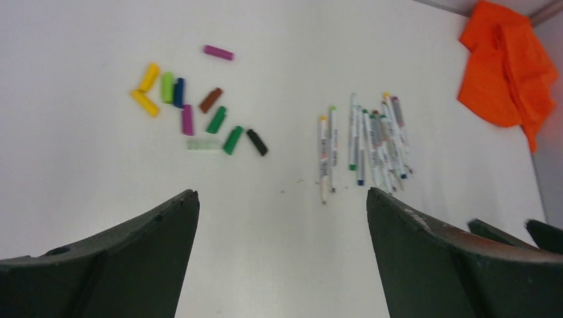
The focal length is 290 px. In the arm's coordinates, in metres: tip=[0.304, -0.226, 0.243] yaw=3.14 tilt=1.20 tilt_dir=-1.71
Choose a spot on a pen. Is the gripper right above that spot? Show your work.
Pen: at (323, 165)
Where the gripper would land: (225, 226)
Gap right in the image ≈ 0.137 m
Gap up in the image ≈ 0.089 m
Image right, in the arm's axes = (cos(yaw), sin(yaw)) = (cos(3.14), sin(3.14)) = (-1.000, 0.002)
Image up, in the arm's axes = (-sin(yaw), cos(yaw)) = (-0.002, -1.000)
Move = gap right × image right + gap up × image up = 0.137 × (-1.000, 0.002) + 0.089 × (-0.002, -1.000) = (-0.137, -0.089) m
Goal = tip + move = (0.304, -0.226) + (-0.137, -0.089) = (0.167, -0.315) m
Length of the move = √((-0.137)² + (-0.089)²) = 0.163 m
Lined up (within 0.02 m)? 0.163 ≥ 0.02, so no
